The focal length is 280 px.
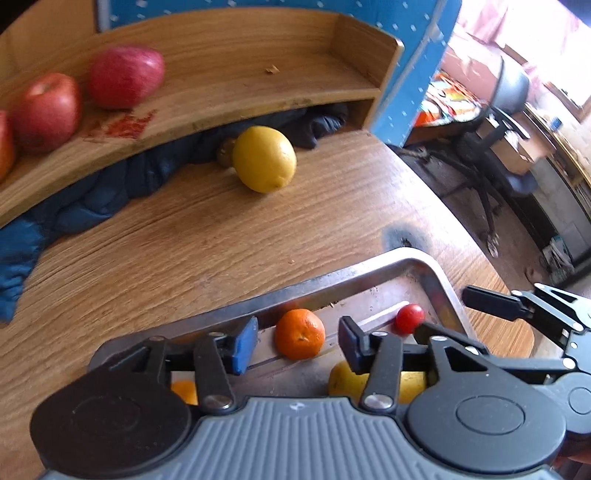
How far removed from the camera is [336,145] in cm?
30.6

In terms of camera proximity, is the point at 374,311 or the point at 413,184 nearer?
the point at 374,311

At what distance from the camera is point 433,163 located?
1578 millimetres

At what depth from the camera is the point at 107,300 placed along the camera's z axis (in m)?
0.174

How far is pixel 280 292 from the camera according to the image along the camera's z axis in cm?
19.2

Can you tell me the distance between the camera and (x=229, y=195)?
0.241 m

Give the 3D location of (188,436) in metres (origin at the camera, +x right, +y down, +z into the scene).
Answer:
(-0.024, 0.039, 0.046)

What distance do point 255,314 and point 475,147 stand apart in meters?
1.422

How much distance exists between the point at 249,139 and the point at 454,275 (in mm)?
237

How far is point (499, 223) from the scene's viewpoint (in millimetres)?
1466

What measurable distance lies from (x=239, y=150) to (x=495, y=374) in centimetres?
22.5

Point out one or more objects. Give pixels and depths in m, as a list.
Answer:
- small orange (300, 334): 0.168 m
- steel tray (440, 275): 0.227 m
- large lemon (264, 159): 0.213 m
- red cherry tomato (409, 318): 0.199 m

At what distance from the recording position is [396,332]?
8.19 inches

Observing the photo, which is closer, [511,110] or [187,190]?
[187,190]

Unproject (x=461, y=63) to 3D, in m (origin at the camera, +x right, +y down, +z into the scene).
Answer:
(1.343, -1.570, 1.513)

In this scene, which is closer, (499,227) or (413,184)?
(413,184)

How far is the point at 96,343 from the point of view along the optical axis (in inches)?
6.14

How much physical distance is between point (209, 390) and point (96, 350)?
0.458 ft
